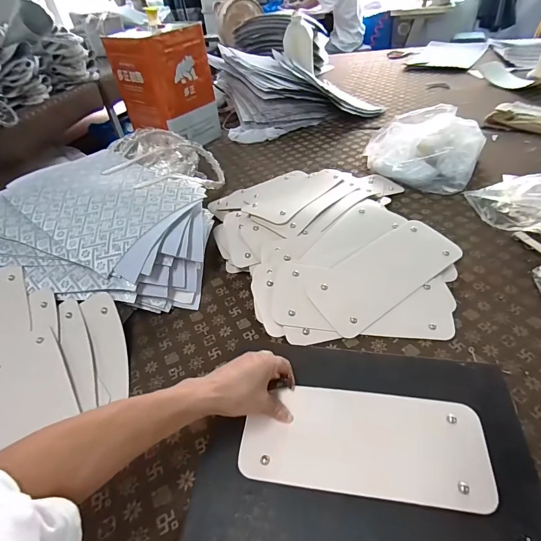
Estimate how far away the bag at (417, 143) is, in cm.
95.3
